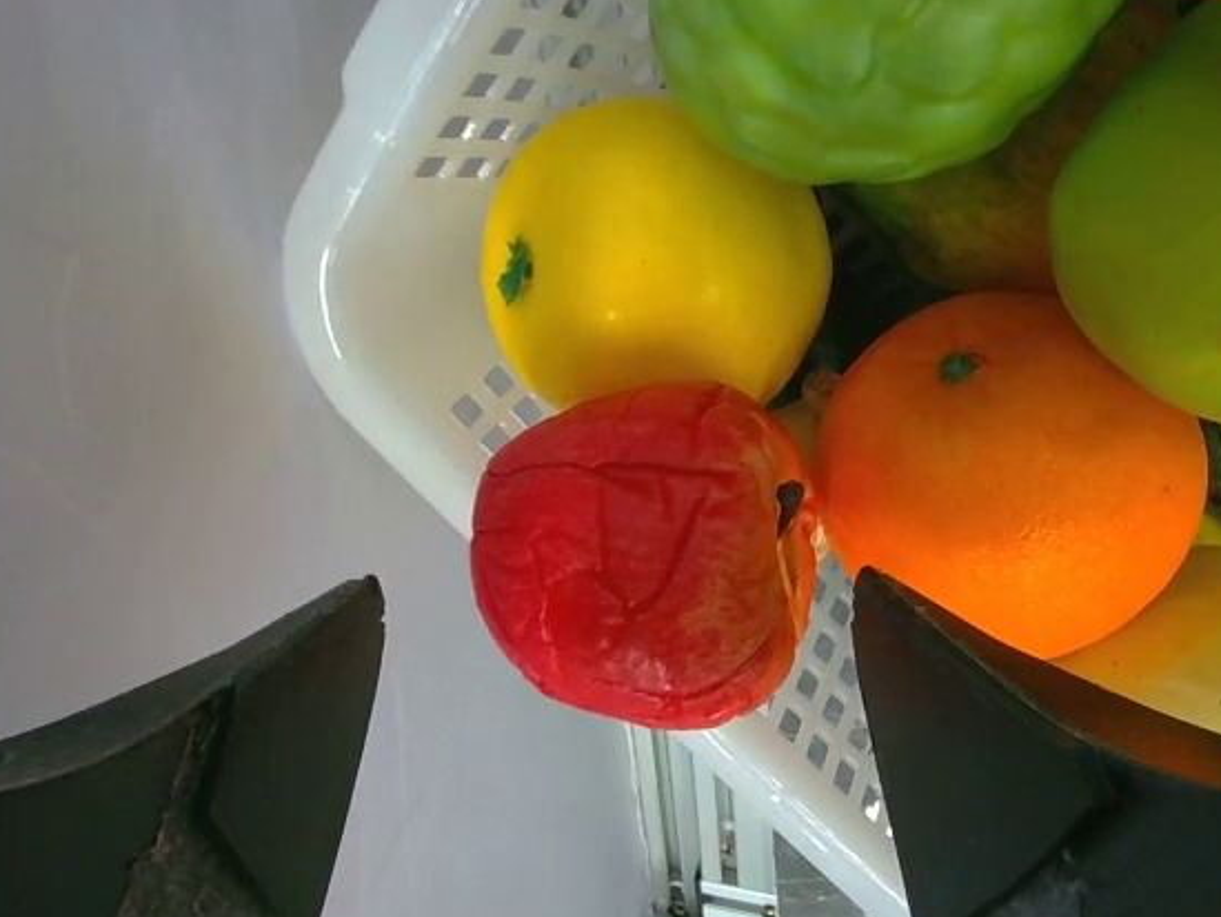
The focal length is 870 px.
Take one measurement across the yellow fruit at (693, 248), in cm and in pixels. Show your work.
True size ≈ 7.9 cm
Edges: (477, 260), (828, 242)
Size in pixels = √((828 - 477)² + (260 - 242)²) = 351 px
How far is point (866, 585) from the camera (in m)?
0.14
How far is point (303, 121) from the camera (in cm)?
18.2
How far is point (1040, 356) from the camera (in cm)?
15.7
